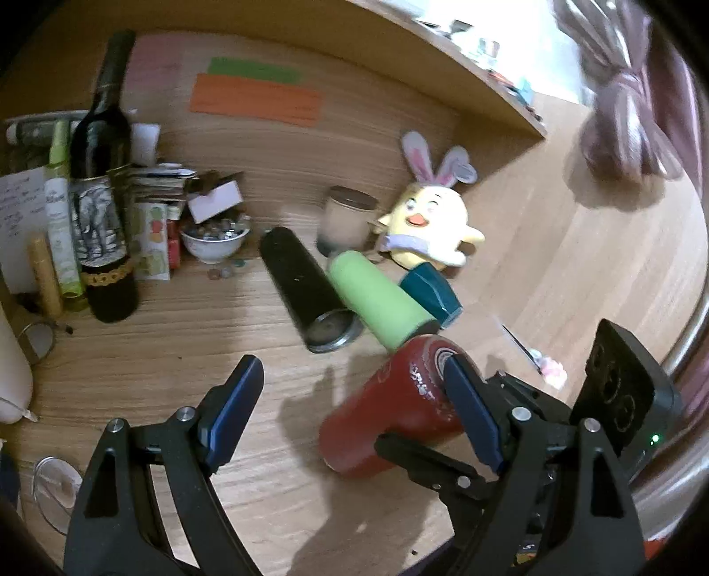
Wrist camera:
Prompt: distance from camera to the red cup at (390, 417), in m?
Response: The depth is 0.122 metres.

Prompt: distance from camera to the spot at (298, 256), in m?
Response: The depth is 0.334 metres.

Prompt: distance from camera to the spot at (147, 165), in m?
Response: The depth is 0.221 metres.

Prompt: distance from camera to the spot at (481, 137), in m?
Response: The depth is 0.465 metres.

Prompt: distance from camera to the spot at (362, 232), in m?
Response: The depth is 0.449 metres.

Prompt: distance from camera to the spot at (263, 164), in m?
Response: The depth is 0.393 metres.

